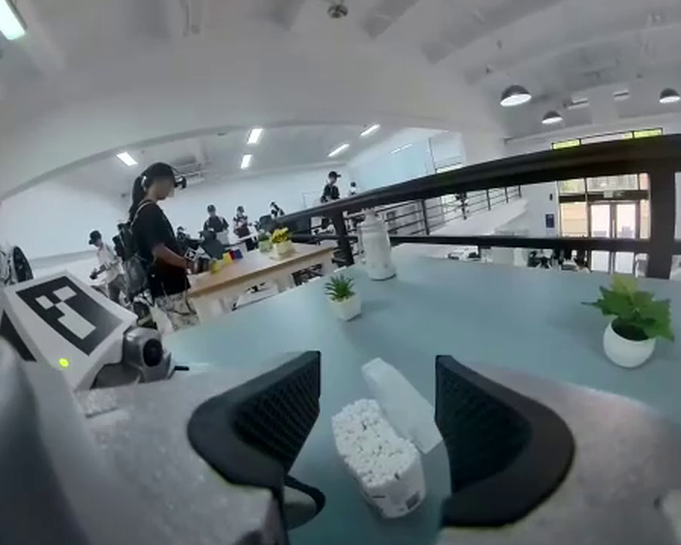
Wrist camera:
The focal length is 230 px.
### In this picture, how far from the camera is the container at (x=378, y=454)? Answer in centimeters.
approx. 12.3 centimeters

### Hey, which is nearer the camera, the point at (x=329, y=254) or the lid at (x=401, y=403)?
the lid at (x=401, y=403)

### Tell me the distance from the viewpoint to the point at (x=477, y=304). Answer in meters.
approx. 0.379 meters

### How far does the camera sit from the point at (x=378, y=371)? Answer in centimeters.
approx. 16.4 centimeters

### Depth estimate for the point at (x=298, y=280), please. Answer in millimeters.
approx. 2696 millimeters

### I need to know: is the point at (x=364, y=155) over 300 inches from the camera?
nope

